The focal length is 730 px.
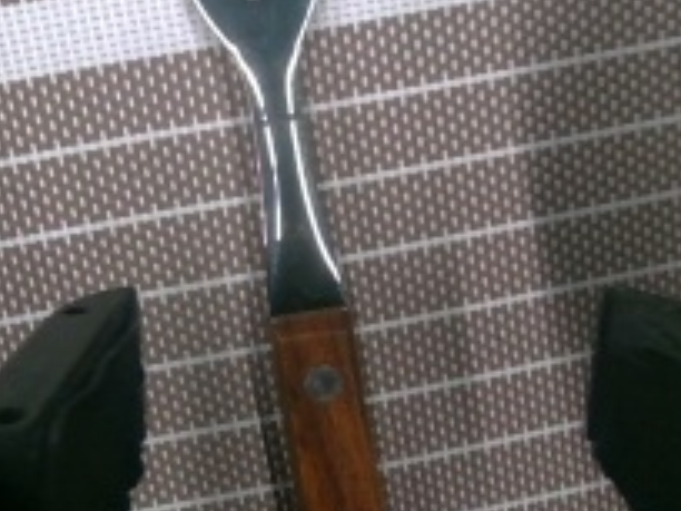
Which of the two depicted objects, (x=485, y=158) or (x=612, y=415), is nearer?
(x=612, y=415)

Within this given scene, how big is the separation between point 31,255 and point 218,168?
34 mm

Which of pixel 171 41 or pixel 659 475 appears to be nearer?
pixel 659 475

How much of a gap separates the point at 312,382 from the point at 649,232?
0.215 ft

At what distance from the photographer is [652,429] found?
86mm

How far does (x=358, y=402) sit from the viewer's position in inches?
4.65

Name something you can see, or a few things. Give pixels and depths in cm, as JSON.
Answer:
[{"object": "fork", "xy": [288, 138], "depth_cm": 11.7}]

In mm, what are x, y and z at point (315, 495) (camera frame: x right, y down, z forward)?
(-4, 40, 119)

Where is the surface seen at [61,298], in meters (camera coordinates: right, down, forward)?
(-0.047, 0.007, 0.119)

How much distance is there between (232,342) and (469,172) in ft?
0.164

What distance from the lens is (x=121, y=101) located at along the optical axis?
0.116 metres

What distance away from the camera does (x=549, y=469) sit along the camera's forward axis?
137mm

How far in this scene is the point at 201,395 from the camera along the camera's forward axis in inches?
4.93

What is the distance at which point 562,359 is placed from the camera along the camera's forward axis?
0.436 feet

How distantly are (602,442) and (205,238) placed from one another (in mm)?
68

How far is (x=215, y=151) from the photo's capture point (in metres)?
0.119

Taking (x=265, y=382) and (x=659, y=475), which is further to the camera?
(x=265, y=382)

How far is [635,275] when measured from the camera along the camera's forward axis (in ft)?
0.434
